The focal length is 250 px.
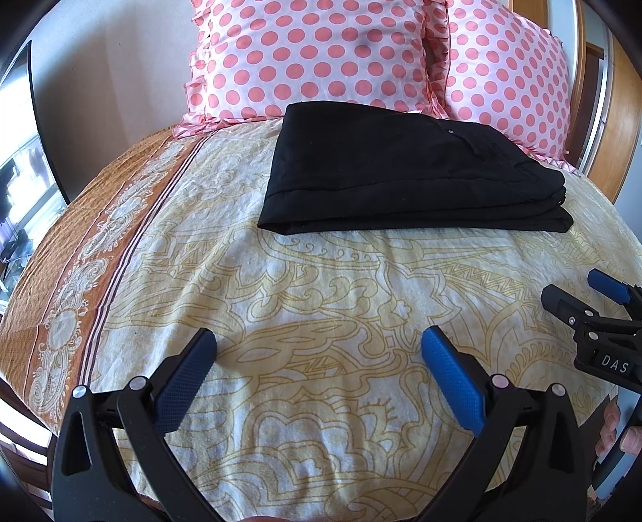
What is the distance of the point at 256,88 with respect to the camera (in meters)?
0.325

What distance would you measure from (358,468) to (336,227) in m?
0.138

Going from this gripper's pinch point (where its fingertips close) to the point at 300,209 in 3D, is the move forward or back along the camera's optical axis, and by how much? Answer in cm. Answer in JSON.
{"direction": "forward", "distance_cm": 2.7}

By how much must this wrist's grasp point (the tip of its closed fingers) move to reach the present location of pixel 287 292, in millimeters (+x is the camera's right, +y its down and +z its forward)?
(-18, -18, 4)

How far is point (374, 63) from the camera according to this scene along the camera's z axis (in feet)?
1.006

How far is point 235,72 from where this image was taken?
0.998 feet

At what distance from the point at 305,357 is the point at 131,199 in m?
0.262

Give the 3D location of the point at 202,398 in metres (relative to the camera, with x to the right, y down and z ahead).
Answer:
(-0.055, 0.063, 0.092)

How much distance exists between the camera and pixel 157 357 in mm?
101

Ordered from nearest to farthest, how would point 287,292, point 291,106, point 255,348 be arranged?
point 255,348 < point 287,292 < point 291,106

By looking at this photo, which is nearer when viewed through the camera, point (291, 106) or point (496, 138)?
point (291, 106)

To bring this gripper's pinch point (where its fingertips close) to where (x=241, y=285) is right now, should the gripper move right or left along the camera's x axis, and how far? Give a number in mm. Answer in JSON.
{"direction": "left", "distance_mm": 45}

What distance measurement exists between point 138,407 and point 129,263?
140mm

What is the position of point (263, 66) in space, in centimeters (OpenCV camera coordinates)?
(-9.3, -32.0, 30.2)

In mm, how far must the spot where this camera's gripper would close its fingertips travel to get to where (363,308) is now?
25

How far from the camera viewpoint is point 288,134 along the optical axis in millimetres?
196

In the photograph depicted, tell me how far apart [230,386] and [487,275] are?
16.7cm

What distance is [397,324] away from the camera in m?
0.120

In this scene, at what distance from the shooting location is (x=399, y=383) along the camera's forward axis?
9.9cm

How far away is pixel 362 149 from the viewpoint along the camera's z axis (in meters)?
0.215

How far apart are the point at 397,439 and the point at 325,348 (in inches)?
2.17

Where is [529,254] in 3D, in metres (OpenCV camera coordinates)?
(0.176, -0.007, 0.153)

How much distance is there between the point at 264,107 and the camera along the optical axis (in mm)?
350

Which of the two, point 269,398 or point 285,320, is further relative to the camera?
point 285,320

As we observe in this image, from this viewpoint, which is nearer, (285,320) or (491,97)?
(285,320)

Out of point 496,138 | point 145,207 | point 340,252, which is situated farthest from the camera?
point 496,138

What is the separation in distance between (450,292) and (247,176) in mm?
201
